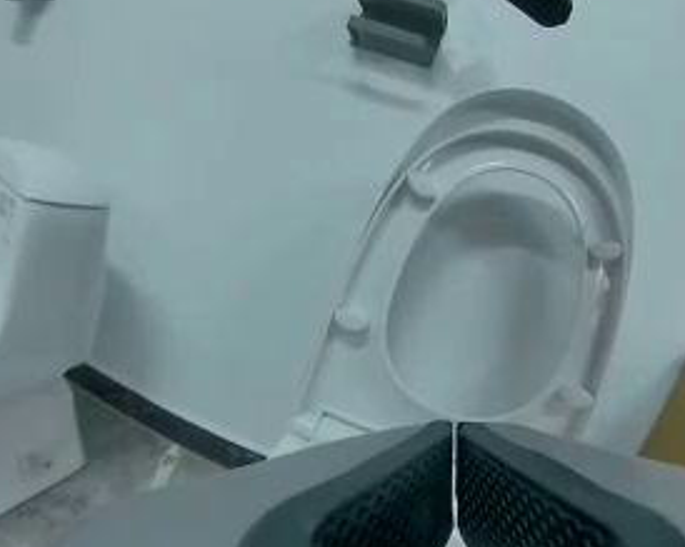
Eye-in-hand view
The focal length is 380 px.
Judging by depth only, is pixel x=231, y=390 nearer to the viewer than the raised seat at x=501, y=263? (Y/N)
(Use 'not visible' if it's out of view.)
N
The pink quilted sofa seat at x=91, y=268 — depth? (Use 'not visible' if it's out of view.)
not visible
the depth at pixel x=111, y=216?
940 millimetres
